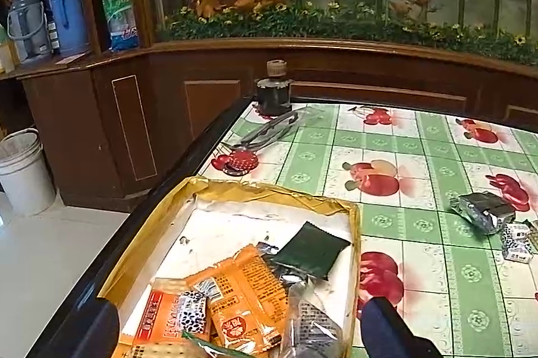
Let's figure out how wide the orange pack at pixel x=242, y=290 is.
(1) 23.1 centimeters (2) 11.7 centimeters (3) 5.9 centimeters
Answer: (3)
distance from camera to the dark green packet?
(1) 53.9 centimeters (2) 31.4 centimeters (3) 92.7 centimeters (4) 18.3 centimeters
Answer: (2)
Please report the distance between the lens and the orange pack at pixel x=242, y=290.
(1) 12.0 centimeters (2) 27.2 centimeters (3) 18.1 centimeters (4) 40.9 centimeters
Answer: (2)
